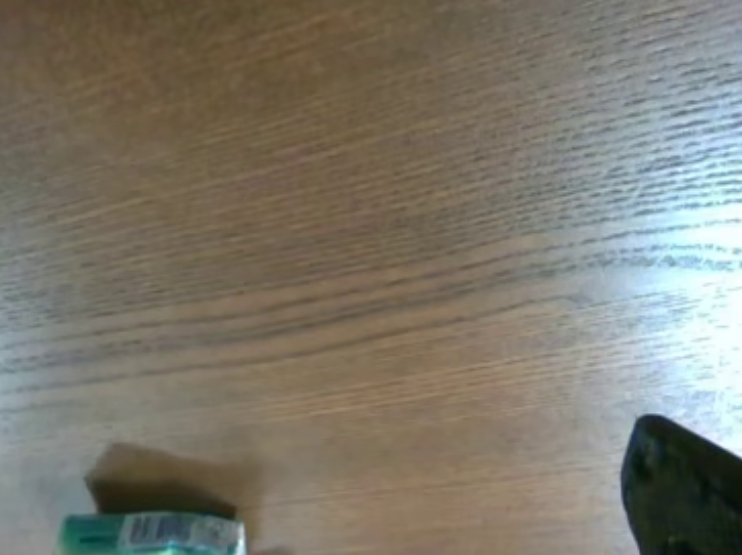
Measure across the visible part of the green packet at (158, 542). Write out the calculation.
Real size ≈ 7.3 cm
Endpoints: (58, 542), (244, 542)
Apparent size = 244 - 58 = 186 px
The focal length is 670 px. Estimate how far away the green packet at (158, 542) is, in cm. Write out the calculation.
Depth = focal length * real size / apparent size = 670 * 7.3 / 186 = 26.3 cm
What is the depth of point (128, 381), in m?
0.239
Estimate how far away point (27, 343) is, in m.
0.237
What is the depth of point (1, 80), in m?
0.190
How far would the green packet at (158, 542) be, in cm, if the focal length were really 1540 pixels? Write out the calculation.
Depth = focal length * real size / apparent size = 1540 * 7.3 / 186 = 60.4 cm
